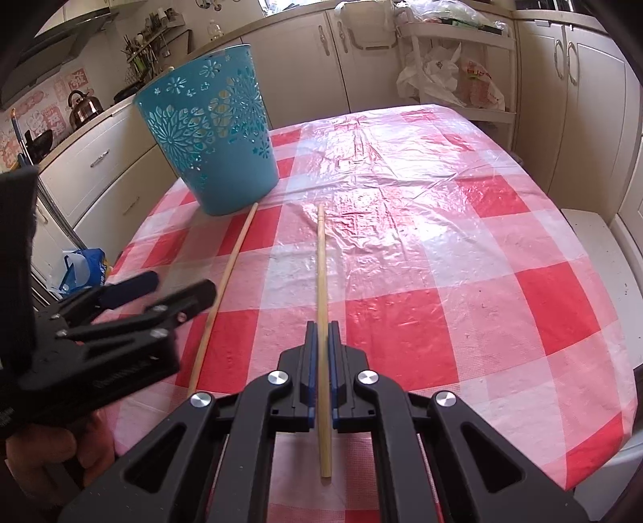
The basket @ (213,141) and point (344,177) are 131 millimetres apart.
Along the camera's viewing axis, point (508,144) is 633 millimetres out.
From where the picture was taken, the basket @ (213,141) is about 180 millimetres away.
